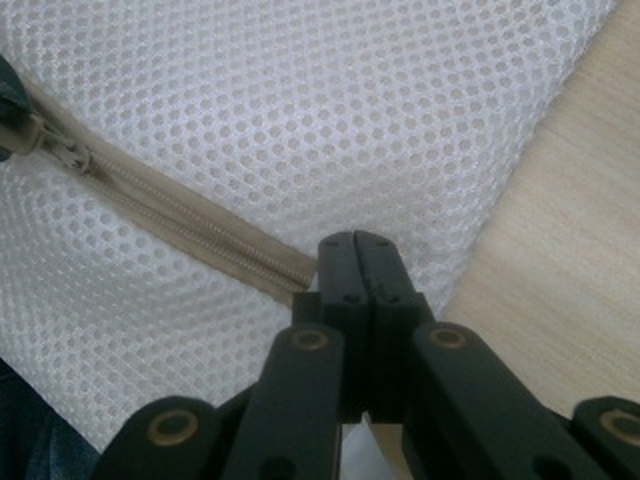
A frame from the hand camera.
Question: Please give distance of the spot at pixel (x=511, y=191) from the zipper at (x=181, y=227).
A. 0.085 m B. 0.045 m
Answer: A. 0.085 m

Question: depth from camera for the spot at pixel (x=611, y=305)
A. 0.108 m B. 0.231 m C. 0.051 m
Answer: A. 0.108 m

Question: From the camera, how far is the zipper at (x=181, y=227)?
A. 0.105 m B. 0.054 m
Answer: A. 0.105 m

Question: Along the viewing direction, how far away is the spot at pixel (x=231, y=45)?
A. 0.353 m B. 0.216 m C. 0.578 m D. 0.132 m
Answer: D. 0.132 m

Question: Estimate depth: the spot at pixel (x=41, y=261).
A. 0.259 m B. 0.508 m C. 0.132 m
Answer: C. 0.132 m

